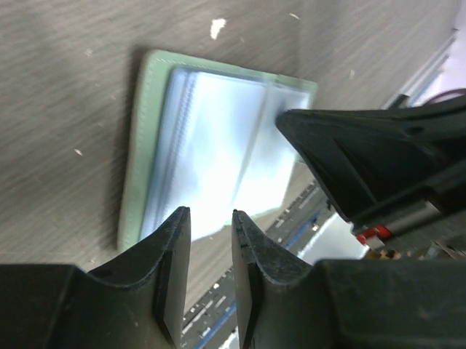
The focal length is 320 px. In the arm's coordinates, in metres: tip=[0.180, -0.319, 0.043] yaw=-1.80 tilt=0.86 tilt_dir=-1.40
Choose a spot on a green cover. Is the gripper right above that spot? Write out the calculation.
Green cover: pixel (162, 61)
Where the gripper would land: (179, 195)
Error right in the picture ≈ -0.004 m
Error up in the picture ≈ 0.067 m
Picture right, in the arm's axes = (cos(yaw), sin(yaw)) = (cos(-1.80), sin(-1.80)) = (-0.227, -0.974)
Picture up, in the arm's axes = (-sin(yaw), cos(yaw)) = (0.974, -0.227)
Move = error right × picture right + error up × picture up = -0.004 × (-0.227, -0.974) + 0.067 × (0.974, -0.227) = (0.066, -0.011) m
Target = tip + move = (0.180, -0.319) + (0.066, -0.011) = (0.246, -0.330) m
Length of the move = √(0.066² + (-0.011)²) = 0.067 m
Lined up (within 0.02 m)? 0.067 ≥ 0.02, so no
